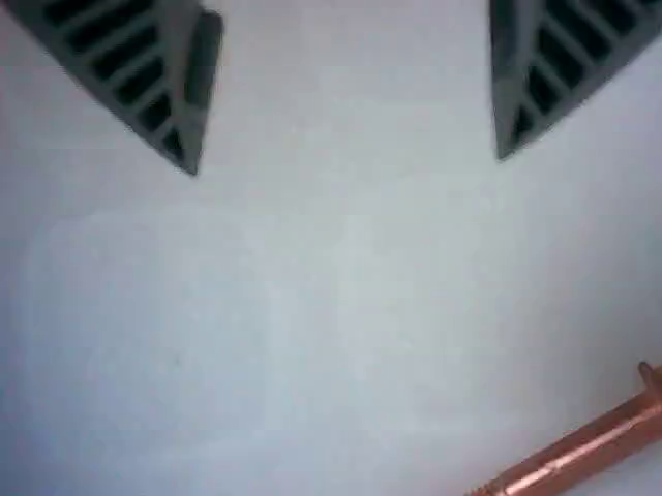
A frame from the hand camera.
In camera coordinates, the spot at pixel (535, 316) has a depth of 8.8 in.
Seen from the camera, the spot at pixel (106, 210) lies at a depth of 8.6 in.
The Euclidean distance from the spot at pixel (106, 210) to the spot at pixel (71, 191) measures 0.7 in.
